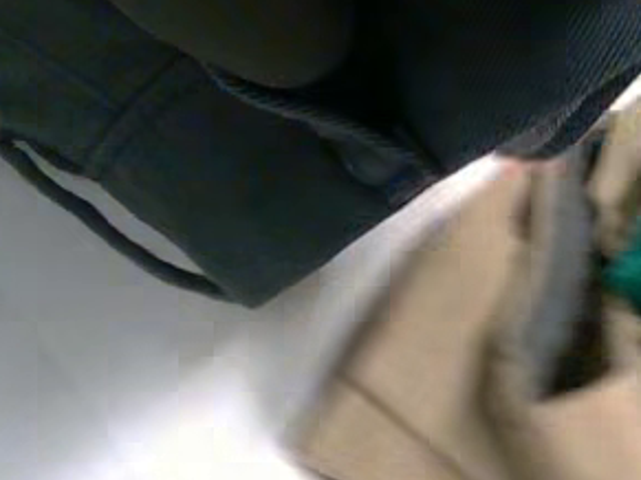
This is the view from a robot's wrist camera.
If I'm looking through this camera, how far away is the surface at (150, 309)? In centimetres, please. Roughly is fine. 22
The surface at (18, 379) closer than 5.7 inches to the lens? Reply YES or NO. NO.
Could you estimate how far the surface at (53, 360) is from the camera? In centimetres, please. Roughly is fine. 20
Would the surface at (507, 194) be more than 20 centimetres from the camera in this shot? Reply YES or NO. YES.
